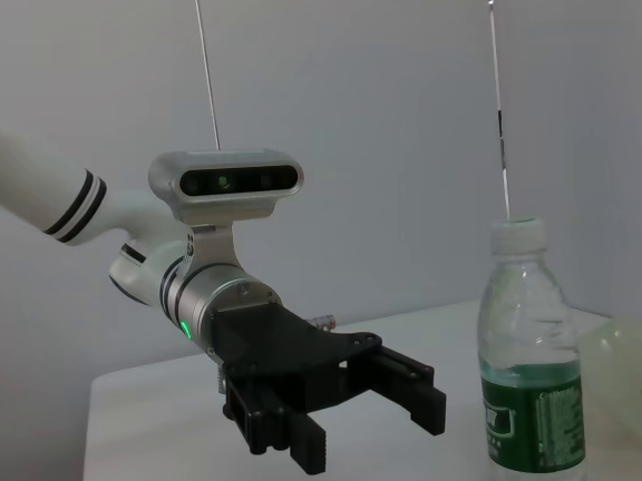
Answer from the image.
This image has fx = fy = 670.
The straight-line distance between the surface at [157, 327] and the surface at [476, 149] is 49.7 centimeters.
The surface at [157, 327] is at a depth of 87.7 centimeters.
Measured from the camera, the surface at [279, 146] is 88.5 centimeters away.
The surface at [537, 153] sits 88.2 centimeters from the camera.
The surface at [476, 149] sits 94.6 centimeters from the camera.
